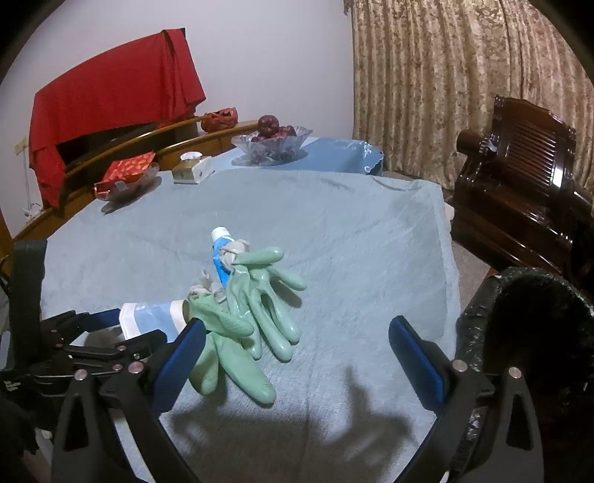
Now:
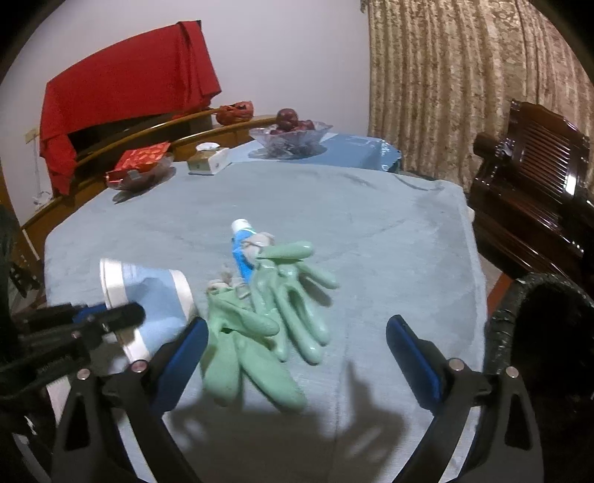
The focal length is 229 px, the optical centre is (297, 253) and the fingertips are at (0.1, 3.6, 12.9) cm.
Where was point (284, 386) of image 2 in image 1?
[258, 382]
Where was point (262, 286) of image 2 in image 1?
[236, 290]
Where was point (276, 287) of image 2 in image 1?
[249, 290]
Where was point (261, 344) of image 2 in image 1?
[237, 344]
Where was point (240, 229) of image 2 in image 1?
[219, 237]
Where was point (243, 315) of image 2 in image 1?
[221, 318]
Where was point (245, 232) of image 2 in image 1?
[224, 239]
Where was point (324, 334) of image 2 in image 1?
[294, 333]
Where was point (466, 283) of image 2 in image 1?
[438, 281]
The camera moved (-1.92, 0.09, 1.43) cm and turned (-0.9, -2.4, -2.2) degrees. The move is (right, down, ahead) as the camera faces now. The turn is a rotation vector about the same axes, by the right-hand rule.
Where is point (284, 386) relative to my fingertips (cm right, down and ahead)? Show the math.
Same point in image 1: (258, 382)
Lens distortion: too large to triangulate
Depth by eye ≈ 12.8 cm
Right of the camera ≈ -0.8 cm
Down from the camera ≈ 8.5 cm
Offset = (right, down, depth) - fingertips = (-0.8, 8.5, 12.8) - (0.1, 3.6, 12.9) = (-0.9, 4.9, -0.1) cm
Would closing now pinch that exact spot? no
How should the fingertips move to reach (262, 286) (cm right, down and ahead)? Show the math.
Same point in image 1: (236, 290)
Lens distortion: too large to triangulate
Depth by eye ≈ 20.4 cm
Right of the camera = (x - centre x) × depth / focal length = (262 - 297) × 20.4 / 229 = -3.1 cm
Down from the camera = (y - centre y) × depth / focal length = (286 - 253) × 20.4 / 229 = 2.9 cm
Offset = (right, down, depth) - fingertips = (-3.1, 2.9, 20.4) - (0.1, 3.6, 12.9) = (-3.2, -0.7, 7.5) cm
Would closing now pinch that exact spot? no
